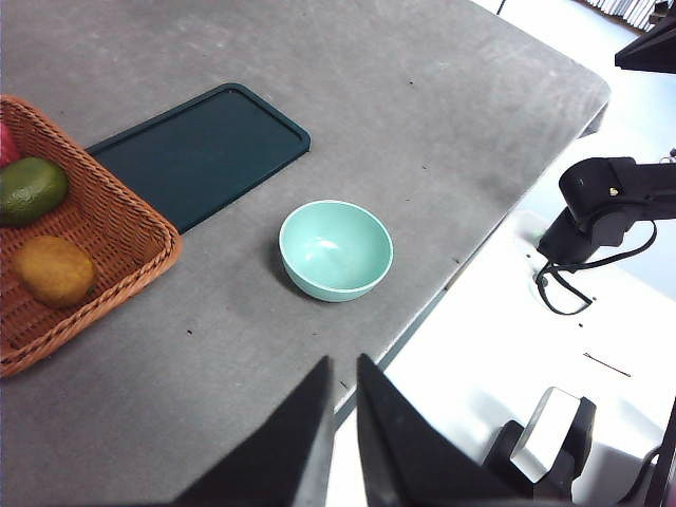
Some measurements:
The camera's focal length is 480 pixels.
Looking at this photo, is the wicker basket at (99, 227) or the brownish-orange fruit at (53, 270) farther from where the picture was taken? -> The wicker basket, by depth.
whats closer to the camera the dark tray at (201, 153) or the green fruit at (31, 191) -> The closer one is the green fruit.
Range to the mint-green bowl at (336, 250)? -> 55.9 centimetres.
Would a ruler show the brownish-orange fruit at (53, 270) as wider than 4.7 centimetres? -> yes
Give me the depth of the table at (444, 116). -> About 76.3 centimetres from the camera.
